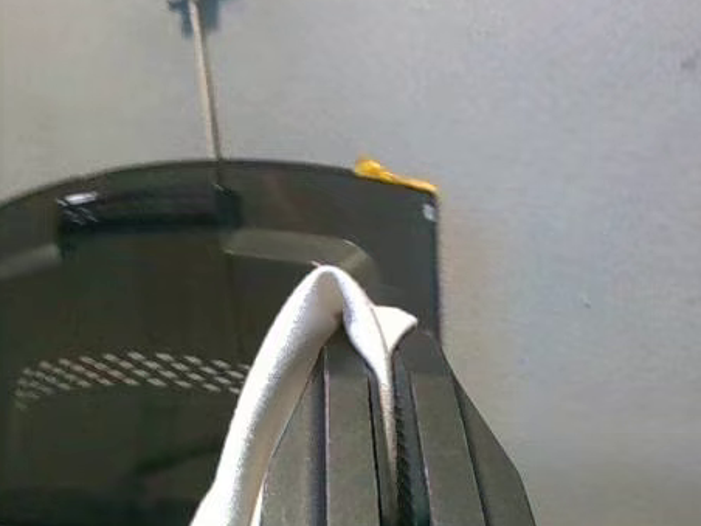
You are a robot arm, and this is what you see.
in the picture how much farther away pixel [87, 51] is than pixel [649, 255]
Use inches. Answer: 4.8
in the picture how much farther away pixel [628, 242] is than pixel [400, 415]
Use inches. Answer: 16.1
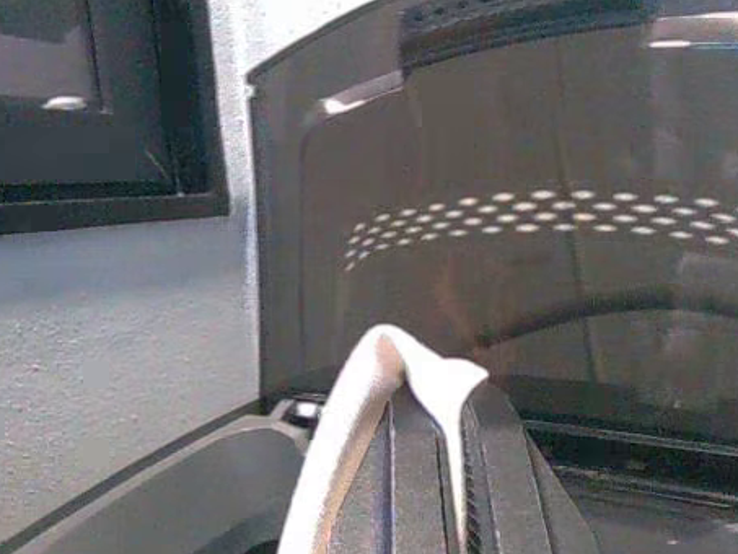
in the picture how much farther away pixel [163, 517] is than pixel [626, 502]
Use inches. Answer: 2.7
